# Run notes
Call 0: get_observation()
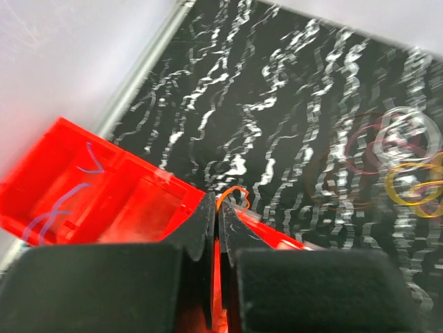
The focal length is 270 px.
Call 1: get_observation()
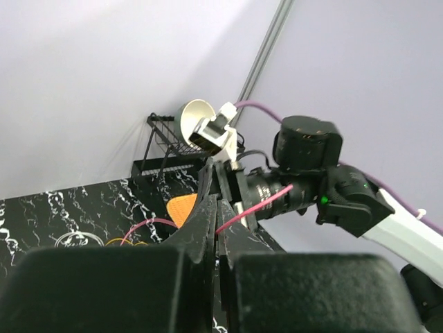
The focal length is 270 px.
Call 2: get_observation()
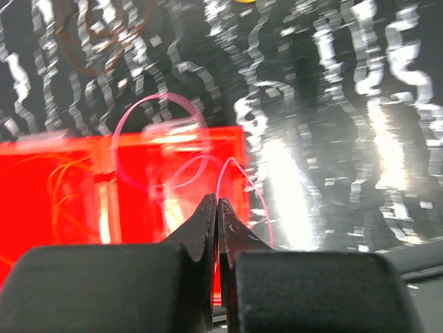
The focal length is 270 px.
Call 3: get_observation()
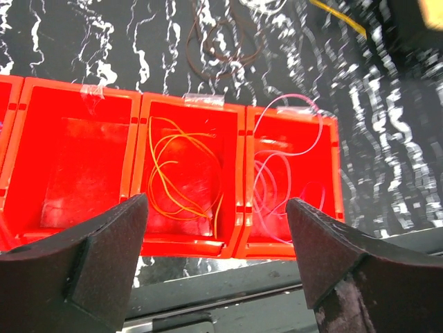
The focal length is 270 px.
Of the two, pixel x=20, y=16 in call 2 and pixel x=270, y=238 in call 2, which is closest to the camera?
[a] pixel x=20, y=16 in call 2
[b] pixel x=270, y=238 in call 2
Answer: b
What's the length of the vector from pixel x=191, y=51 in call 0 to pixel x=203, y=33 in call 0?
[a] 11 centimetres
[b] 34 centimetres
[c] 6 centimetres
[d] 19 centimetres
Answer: c
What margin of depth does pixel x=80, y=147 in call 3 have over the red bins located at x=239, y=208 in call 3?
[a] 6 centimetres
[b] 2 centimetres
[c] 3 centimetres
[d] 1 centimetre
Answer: a
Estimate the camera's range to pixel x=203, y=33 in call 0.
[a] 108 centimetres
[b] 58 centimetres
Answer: b
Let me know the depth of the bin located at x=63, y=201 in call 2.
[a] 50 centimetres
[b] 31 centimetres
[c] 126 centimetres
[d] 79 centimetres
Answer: b
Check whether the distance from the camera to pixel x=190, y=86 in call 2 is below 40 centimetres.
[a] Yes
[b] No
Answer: a
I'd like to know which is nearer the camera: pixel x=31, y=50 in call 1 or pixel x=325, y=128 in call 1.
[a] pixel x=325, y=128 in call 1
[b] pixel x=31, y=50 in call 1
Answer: a
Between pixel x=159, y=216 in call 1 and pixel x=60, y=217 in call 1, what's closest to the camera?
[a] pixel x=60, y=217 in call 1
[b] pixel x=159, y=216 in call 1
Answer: a
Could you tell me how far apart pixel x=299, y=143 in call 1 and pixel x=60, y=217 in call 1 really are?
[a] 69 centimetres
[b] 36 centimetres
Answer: a
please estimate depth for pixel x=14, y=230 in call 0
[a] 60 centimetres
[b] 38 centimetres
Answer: b
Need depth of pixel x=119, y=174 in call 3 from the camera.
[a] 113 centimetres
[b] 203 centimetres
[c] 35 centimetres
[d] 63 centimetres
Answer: c
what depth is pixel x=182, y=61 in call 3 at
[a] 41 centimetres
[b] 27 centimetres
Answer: a
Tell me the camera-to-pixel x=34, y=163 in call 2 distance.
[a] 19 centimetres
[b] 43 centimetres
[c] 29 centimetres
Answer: c
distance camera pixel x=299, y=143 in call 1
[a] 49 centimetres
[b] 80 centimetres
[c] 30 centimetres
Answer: c
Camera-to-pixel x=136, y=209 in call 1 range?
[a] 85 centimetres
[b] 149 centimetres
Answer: a
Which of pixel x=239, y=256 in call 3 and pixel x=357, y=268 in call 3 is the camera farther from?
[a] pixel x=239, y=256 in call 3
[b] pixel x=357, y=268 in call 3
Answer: a
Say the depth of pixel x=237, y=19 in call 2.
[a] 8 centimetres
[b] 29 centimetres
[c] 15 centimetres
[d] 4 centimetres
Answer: b
